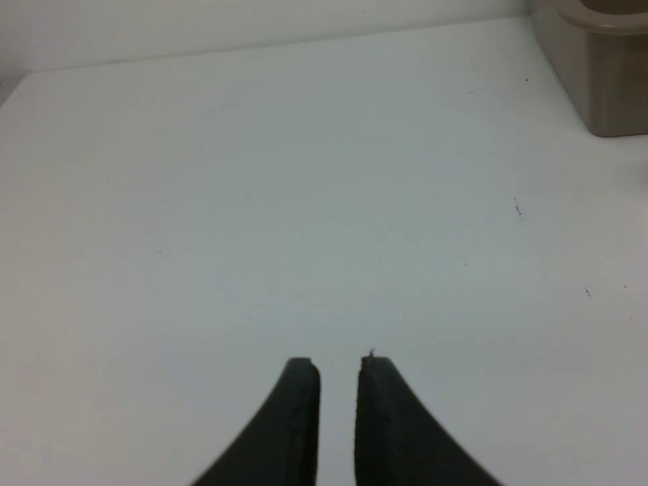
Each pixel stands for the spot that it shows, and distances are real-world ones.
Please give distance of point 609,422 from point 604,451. About 14 mm
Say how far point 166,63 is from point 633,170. About 402 mm
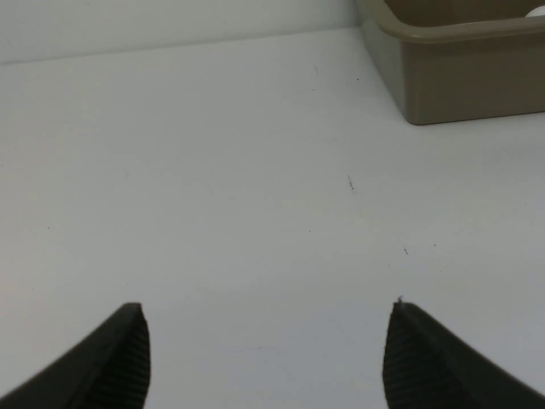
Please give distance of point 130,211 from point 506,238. About 248 mm
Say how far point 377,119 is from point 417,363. About 349 mm
